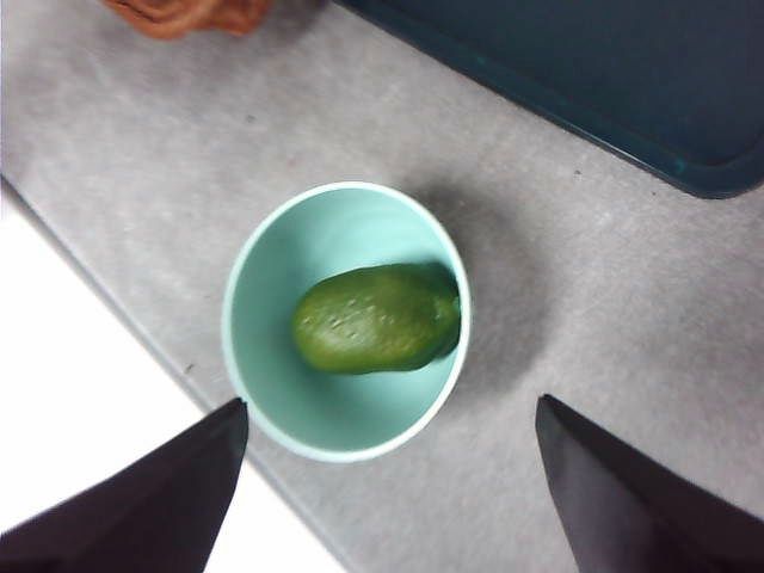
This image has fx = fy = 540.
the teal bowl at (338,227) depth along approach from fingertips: 160 mm
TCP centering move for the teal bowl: Left 27 mm, up 1 mm
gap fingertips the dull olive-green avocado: 108 mm
